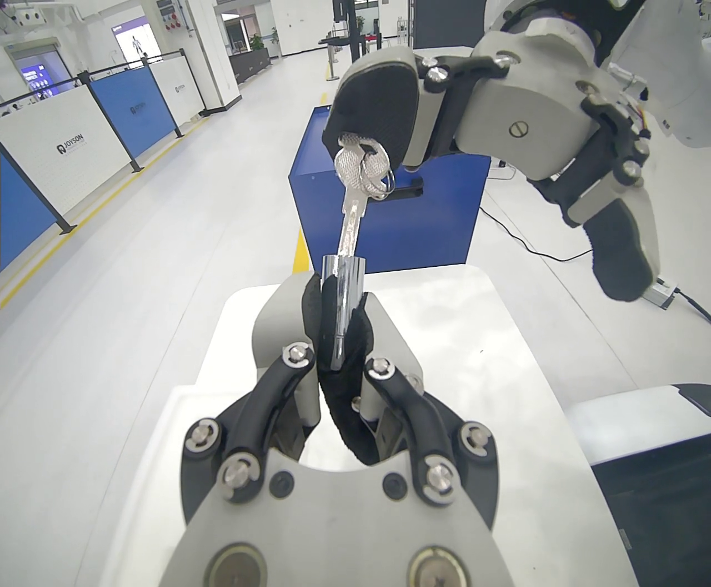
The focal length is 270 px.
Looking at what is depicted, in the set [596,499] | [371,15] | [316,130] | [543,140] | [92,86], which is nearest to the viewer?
[543,140]

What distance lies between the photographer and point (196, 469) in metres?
0.06

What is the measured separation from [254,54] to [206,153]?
3929 millimetres

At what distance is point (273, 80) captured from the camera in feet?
19.04

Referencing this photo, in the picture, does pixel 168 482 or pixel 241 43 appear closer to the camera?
pixel 168 482

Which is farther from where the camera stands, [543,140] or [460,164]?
[460,164]

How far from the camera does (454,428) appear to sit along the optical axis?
7.5 centimetres

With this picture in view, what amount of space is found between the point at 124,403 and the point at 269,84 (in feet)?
23.08

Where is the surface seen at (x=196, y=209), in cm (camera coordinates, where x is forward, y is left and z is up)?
(238.1, 131.3, 80.6)

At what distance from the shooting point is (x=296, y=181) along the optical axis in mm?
548

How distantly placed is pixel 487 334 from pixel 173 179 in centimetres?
364.7

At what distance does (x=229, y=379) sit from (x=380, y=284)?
362mm

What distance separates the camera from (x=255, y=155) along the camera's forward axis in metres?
3.14

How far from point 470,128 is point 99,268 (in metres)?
2.66

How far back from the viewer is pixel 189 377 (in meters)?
1.21

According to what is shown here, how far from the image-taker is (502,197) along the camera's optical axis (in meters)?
1.86

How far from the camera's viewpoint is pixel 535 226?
1601mm

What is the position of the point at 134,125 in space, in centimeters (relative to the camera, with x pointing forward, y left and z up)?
(338.0, 278.9, 233.8)

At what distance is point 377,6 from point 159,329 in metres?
7.18

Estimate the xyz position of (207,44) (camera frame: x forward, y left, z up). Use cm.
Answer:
(451.1, 243.0, 463.0)

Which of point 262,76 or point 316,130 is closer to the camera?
point 316,130

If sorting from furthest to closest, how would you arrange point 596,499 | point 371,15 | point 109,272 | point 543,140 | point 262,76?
point 262,76
point 371,15
point 109,272
point 596,499
point 543,140

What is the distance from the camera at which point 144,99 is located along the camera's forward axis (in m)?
3.54
